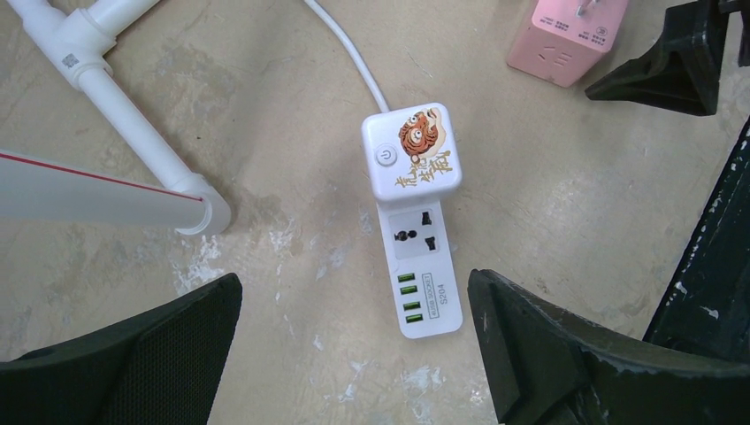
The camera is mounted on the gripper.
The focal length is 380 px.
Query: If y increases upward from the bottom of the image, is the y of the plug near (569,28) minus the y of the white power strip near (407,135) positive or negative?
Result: Positive.
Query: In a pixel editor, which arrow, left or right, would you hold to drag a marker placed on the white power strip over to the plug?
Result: Right.
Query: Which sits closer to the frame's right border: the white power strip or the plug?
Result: The plug.
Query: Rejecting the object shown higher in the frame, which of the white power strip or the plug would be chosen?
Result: The white power strip.
